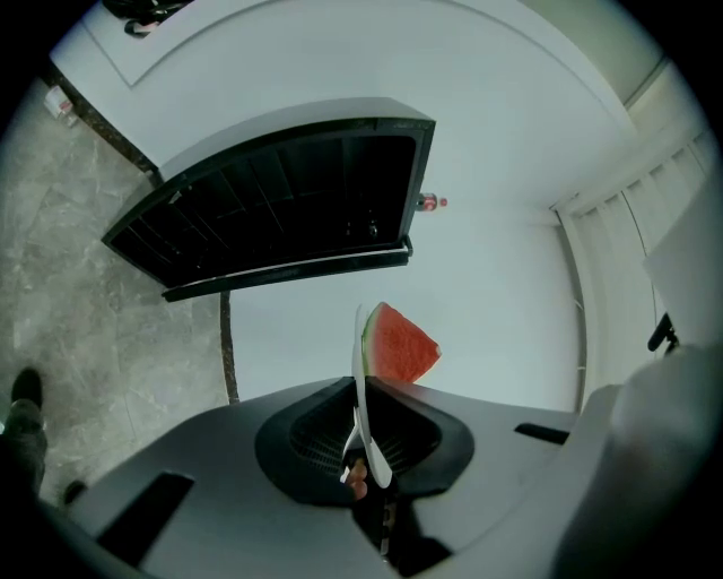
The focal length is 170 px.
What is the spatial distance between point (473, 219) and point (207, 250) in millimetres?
1471

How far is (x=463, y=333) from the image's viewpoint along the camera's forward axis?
859 millimetres

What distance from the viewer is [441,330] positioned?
864mm

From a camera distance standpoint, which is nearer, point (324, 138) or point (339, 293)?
point (324, 138)

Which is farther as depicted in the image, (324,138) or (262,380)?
(262,380)

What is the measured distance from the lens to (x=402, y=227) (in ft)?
1.613

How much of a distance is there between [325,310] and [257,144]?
0.770 meters

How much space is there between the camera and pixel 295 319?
2.944 ft

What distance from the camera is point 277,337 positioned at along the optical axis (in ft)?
2.903

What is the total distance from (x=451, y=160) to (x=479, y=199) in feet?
1.427

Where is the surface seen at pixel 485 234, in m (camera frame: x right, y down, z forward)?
(0.802, -0.366, 0.945)

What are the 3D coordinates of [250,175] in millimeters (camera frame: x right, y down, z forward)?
(-425, -438, 510)

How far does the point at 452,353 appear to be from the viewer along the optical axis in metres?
0.843

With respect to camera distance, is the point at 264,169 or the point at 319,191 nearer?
the point at 264,169

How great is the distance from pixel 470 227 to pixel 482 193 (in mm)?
224

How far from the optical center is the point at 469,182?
718 millimetres

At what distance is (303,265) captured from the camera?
543 millimetres

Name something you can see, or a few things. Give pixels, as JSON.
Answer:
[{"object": "plate", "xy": [358, 372]}, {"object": "watermelon", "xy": [399, 346]}]
